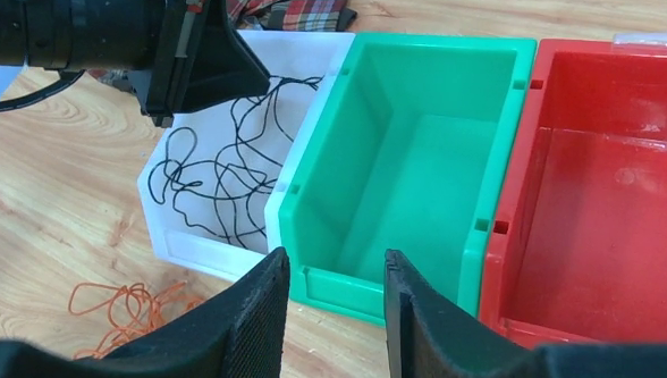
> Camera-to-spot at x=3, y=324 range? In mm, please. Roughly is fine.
442 millimeters
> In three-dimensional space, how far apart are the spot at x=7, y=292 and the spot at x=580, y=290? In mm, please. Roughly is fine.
482 millimeters
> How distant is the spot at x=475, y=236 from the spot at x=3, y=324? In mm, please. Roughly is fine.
426 millimeters
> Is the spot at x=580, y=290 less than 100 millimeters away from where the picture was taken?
No
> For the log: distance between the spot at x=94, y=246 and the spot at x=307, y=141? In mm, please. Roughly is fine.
254 millimeters
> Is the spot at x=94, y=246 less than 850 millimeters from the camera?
Yes
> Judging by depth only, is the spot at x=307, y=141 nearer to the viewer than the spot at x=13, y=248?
Yes
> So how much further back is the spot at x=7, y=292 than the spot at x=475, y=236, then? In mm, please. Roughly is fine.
218 millimeters
